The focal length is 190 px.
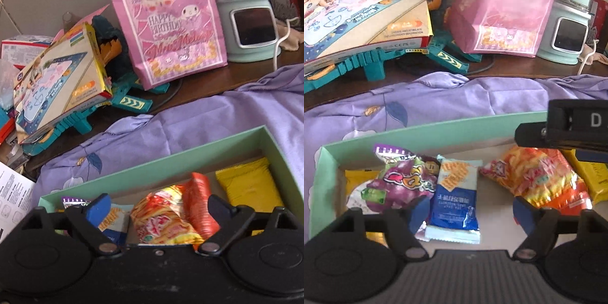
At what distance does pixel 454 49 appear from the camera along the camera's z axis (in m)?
0.367

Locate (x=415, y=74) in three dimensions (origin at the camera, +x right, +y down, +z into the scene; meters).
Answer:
(-0.080, -0.149, 0.337)

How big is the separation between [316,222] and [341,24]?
327 mm

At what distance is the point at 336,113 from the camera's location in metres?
0.283

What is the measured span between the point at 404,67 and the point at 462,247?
340 mm

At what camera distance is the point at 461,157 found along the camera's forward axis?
24.1 centimetres

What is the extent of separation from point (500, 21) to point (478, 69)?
11.5cm

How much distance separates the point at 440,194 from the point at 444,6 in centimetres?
45.6

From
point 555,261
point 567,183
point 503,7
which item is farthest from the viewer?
point 503,7

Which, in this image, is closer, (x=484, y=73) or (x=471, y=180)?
(x=471, y=180)

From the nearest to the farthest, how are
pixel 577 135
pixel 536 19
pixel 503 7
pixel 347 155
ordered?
1. pixel 577 135
2. pixel 347 155
3. pixel 503 7
4. pixel 536 19

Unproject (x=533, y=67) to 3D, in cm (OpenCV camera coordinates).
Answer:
(18.4, -20.7, 40.0)

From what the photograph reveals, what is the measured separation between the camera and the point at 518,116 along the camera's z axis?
0.219m

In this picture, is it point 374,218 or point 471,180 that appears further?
point 471,180

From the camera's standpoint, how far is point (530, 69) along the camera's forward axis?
1.293 ft

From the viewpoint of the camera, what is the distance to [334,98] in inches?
12.44

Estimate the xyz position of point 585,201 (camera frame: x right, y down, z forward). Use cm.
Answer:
(13.4, 5.2, 15.7)

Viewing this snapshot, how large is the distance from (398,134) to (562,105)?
0.168 m

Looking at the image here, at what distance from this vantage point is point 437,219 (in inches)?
7.02

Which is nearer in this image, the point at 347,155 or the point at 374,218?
the point at 374,218

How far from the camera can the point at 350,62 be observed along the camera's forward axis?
28.6cm

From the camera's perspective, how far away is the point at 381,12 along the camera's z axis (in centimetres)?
25.6

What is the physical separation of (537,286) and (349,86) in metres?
0.422
